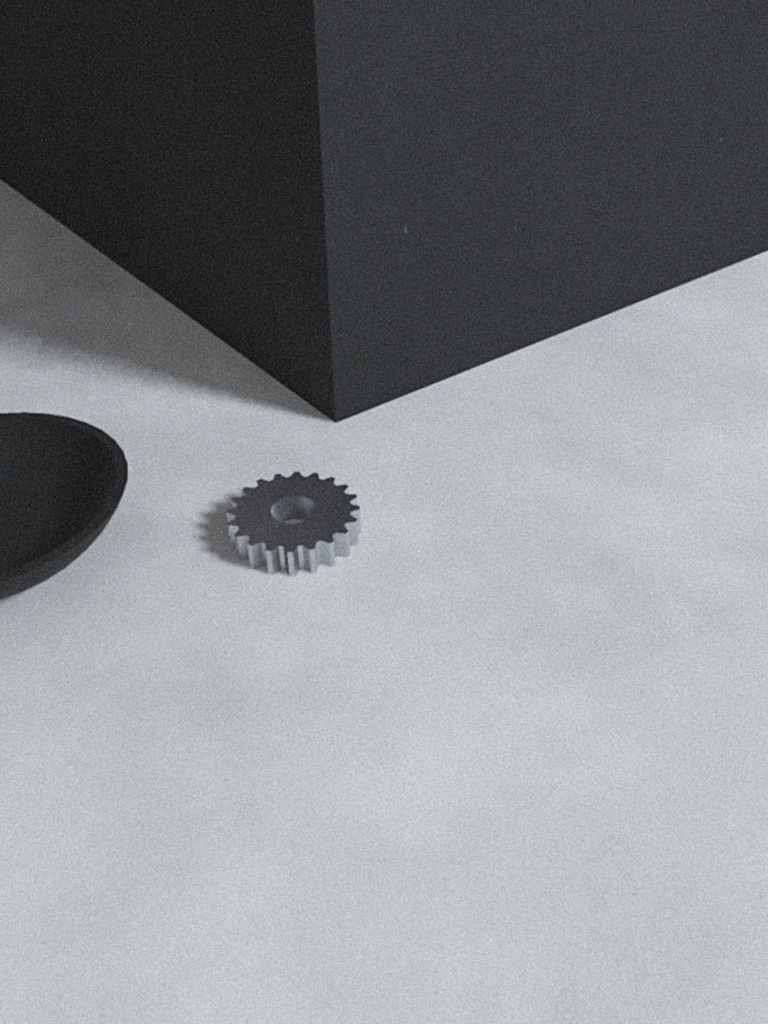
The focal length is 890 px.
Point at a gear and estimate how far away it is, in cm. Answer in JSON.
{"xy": [294, 540], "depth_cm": 22.5}
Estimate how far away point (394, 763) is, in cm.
18.0
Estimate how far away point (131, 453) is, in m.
0.272
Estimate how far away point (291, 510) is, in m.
0.243
